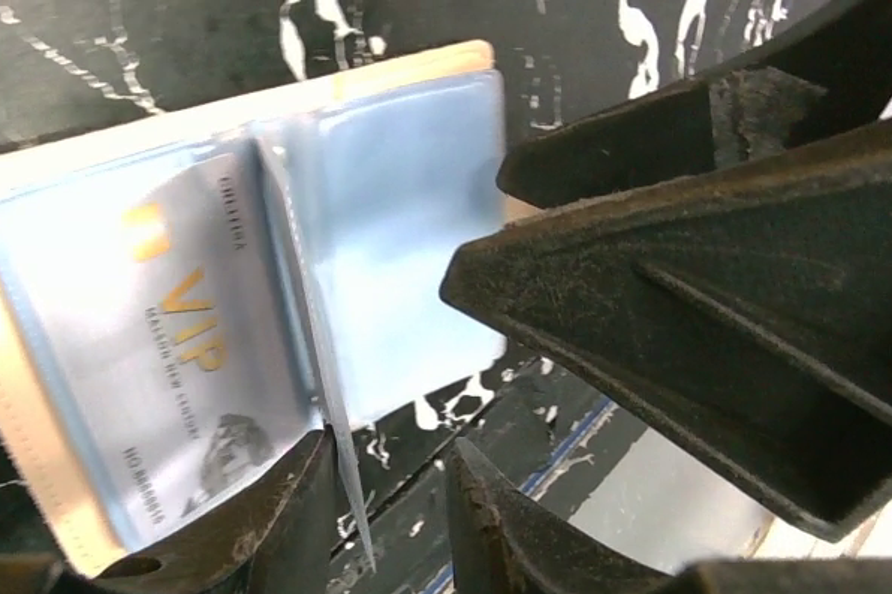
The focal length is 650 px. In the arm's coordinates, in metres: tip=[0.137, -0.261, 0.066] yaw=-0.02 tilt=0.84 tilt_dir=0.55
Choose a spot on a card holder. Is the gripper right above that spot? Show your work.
Card holder: pixel (216, 268)
Going straight down, the gripper lands at: (275, 375)
Offset right in the picture: about -0.014 m
Offset up in the picture: about 0.035 m
Picture right, in the arm's axes = (cos(yaw), sin(yaw)) = (cos(-0.02), sin(-0.02)) = (1.000, -0.020)
Picture up, in the arm's axes = (-sin(yaw), cos(yaw)) = (0.020, 1.000)
Move = offset right * picture right + offset up * picture up = -0.014 * (1.000, -0.020) + 0.035 * (0.020, 1.000) = (-0.013, 0.035) m
Goal = tip + move = (0.137, -0.261) + (-0.013, 0.035) = (0.124, -0.226) m
Distance to move = sqrt((-0.013)^2 + 0.035^2) = 0.037 m
Lined up (within 0.02 m)? 0.037 >= 0.02, so no
